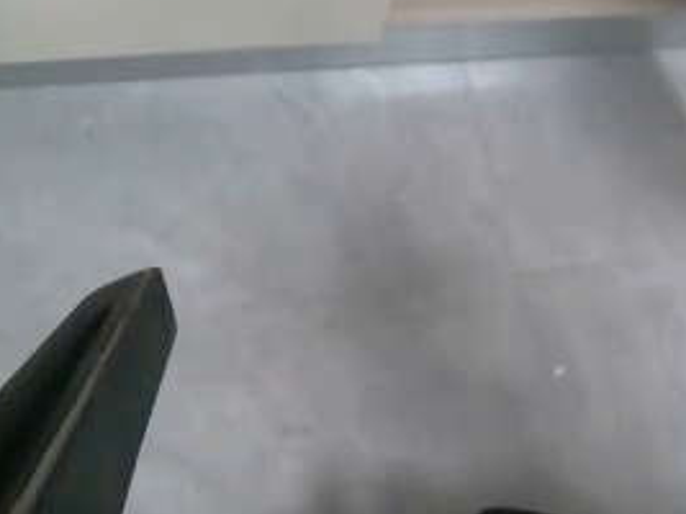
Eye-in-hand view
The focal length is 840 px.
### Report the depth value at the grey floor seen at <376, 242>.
89.0 cm

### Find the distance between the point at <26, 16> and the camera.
75.0 cm

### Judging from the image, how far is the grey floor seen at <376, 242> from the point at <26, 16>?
37.9 cm

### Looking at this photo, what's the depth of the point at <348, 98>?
94.5 cm

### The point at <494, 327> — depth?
87.0 cm

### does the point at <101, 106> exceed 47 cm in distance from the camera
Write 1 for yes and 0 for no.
1

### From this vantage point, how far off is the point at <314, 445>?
80.0 cm

